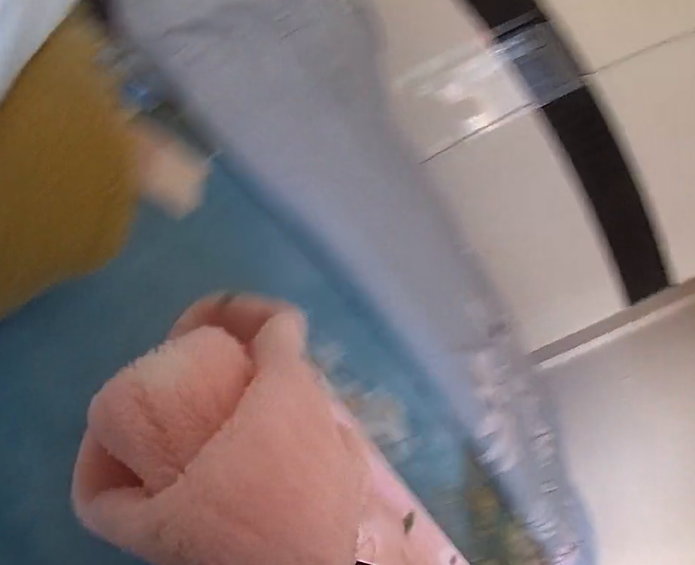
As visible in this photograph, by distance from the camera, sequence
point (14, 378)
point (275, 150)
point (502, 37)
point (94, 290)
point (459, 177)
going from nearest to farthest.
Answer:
point (14, 378) < point (94, 290) < point (275, 150) < point (502, 37) < point (459, 177)

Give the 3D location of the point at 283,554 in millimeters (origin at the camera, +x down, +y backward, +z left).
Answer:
(42, -62, 9)

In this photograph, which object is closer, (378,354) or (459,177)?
(378,354)

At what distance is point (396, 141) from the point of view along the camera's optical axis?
4.622 feet

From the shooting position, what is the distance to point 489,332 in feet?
3.579

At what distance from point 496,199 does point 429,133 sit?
39.3cm

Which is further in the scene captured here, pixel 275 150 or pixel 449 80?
pixel 449 80

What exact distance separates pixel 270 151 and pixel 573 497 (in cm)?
121.7

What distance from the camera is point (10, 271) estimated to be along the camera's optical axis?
0.173 m

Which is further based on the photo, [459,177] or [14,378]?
[459,177]

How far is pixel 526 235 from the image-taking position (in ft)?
6.431

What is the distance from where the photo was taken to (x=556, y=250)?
196.0cm

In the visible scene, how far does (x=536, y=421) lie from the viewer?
1104 mm

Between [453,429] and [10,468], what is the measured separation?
0.663 metres

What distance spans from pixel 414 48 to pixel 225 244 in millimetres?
1563

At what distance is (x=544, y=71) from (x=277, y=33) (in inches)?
53.33

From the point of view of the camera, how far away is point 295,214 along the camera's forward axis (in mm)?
600

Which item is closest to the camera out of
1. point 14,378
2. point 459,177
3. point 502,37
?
point 14,378

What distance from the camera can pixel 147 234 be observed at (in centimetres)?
36.3

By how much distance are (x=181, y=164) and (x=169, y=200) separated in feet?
0.176

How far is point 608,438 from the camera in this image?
283.6 centimetres

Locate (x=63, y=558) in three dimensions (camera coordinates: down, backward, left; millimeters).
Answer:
(131, -167, 141)

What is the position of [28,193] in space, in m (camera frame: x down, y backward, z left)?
(-0.051, -0.176, 0.142)
